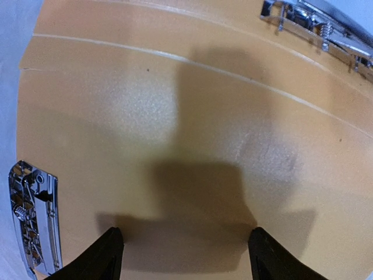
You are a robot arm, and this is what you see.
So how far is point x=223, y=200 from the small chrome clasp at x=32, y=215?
11.1 centimetres
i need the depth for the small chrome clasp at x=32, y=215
8.8 centimetres
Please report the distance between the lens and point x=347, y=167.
8.4 centimetres
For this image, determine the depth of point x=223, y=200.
8.8 centimetres
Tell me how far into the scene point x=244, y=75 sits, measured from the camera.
7.8 centimetres
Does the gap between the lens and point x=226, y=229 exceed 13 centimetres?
no
